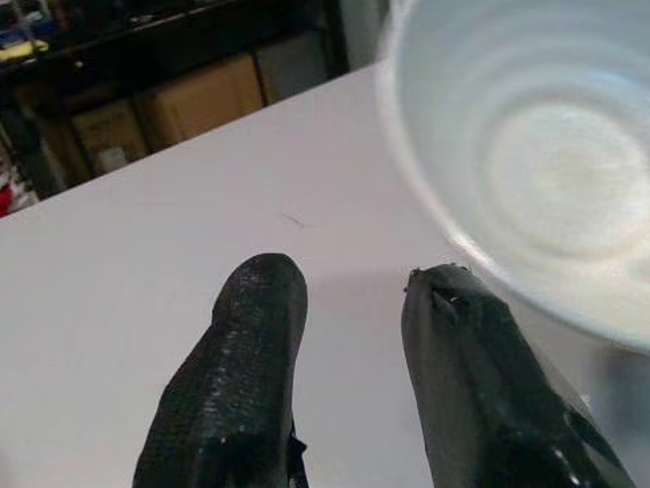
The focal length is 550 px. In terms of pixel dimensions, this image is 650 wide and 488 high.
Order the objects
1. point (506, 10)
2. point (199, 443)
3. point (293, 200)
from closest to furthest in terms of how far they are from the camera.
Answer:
point (199, 443) → point (506, 10) → point (293, 200)

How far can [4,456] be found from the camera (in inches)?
9.86

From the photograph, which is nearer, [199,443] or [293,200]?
[199,443]

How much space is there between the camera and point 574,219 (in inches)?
7.00

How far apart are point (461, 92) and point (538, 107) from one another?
0.101ft

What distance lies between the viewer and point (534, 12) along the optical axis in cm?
18.3

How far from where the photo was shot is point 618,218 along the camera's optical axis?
0.18m

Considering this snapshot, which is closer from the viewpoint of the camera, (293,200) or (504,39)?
(504,39)

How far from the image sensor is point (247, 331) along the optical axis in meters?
0.07

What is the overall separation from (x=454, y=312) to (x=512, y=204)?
0.11 m

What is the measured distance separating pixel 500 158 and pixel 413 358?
109 mm

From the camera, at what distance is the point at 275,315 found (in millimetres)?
76

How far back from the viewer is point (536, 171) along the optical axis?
0.598 feet

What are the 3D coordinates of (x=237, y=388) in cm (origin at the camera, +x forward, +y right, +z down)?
(6.3, -1.0, 1.7)

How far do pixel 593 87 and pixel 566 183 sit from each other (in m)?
0.04

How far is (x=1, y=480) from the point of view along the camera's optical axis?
0.783 ft

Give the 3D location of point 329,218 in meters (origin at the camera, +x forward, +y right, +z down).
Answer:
(0.383, 0.003, -0.018)

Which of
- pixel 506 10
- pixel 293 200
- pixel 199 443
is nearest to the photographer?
pixel 199 443

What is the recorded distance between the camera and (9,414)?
0.898 feet

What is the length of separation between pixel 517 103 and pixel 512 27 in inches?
0.99

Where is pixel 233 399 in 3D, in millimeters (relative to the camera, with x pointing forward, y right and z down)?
(61, -10, 18)

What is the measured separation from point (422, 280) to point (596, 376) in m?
0.17

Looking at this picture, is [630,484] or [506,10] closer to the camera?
[630,484]
